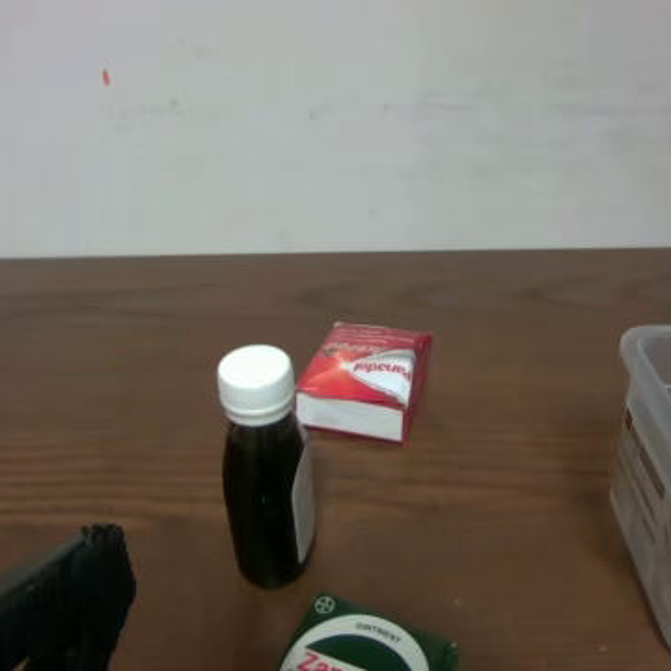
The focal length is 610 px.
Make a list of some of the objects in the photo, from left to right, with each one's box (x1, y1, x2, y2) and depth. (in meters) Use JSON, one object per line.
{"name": "dark bottle with white cap", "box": [218, 345, 315, 587], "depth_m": 0.249}
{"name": "red and white box", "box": [296, 322, 432, 442], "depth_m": 0.368}

